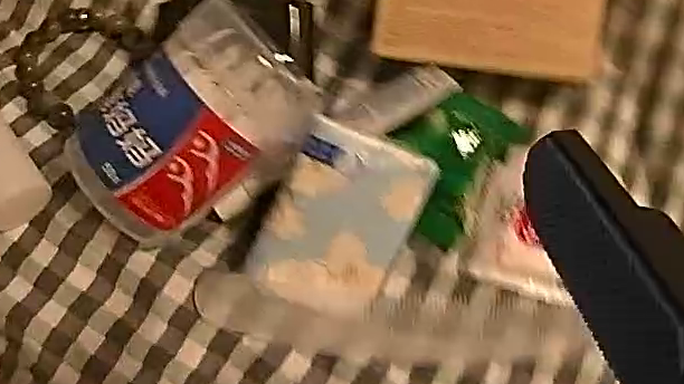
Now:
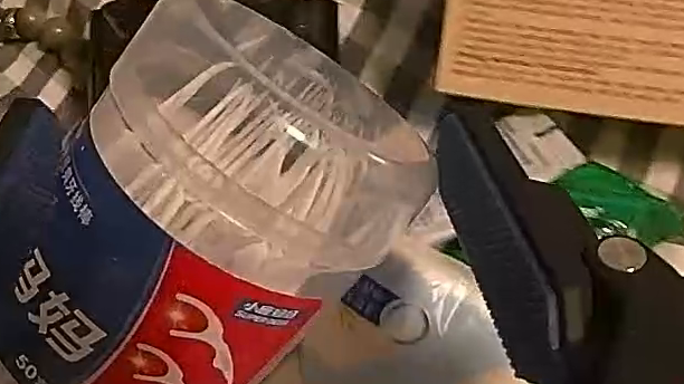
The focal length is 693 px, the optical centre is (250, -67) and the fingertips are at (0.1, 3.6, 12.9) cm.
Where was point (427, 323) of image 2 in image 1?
[359, 162]
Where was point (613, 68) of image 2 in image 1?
[478, 41]
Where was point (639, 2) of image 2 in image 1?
[494, 2]
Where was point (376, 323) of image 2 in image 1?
[330, 165]
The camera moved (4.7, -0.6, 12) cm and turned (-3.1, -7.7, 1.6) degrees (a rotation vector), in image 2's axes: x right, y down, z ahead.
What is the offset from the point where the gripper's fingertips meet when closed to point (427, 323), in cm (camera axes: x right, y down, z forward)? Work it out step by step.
In image 1: (359, 162)
Lens distortion: too large to triangulate
Depth ≈ 12.0 cm
Right of the camera ≈ 3.6 cm
Down from the camera ≈ 7.9 cm
From the fingertips = (right, down, depth) − fingertips = (3.6, 7.9, 12.0) − (0.1, 3.6, 12.9) = (3.5, 4.3, -0.9) cm
Between the fingers? no
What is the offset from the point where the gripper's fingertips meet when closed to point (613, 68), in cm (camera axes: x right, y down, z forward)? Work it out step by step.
In image 1: (478, 41)
Lens distortion: too large to triangulate
Depth ≈ 15.3 cm
Right of the camera ≈ 9.0 cm
Down from the camera ≈ 3.4 cm
From the fingertips = (right, down, depth) − fingertips = (9.0, 3.4, 15.3) − (0.1, 3.6, 12.9) = (8.9, -0.2, 2.4) cm
Between the fingers? no
